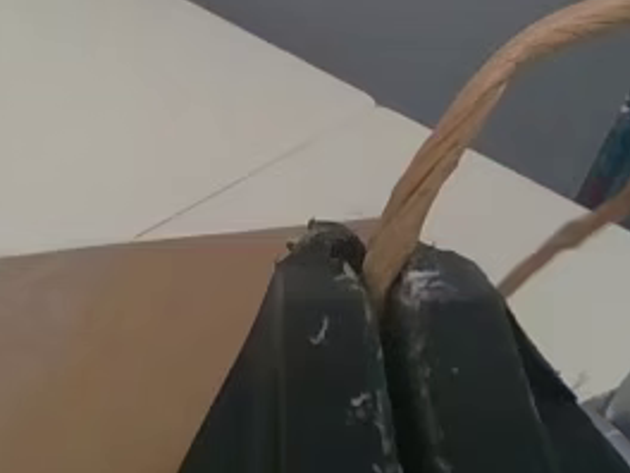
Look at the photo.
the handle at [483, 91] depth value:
92 mm
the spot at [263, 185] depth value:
513 mm
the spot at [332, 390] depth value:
68 mm
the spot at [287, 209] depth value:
499 mm
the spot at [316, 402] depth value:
67 mm
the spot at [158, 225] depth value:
444 mm
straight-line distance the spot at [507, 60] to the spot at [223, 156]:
441 mm
